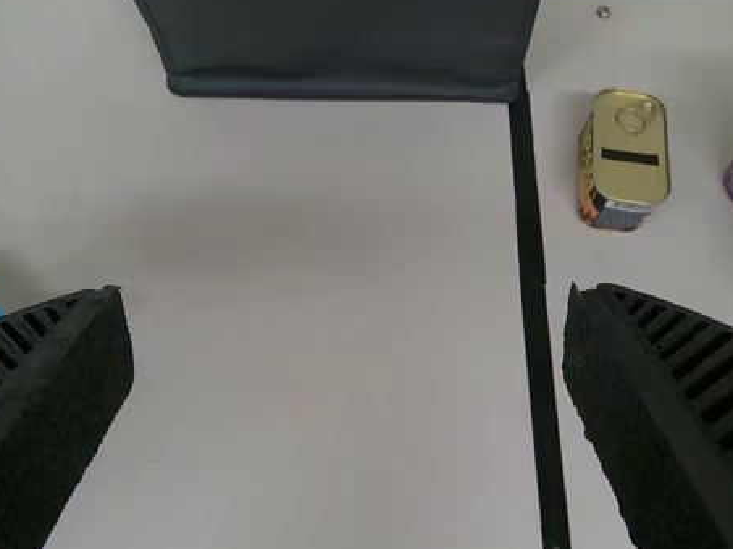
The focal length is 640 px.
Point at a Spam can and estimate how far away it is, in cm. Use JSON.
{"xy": [624, 141], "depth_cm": 47.0}
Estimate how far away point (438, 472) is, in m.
0.412
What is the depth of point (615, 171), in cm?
45.8
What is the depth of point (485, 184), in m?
0.505
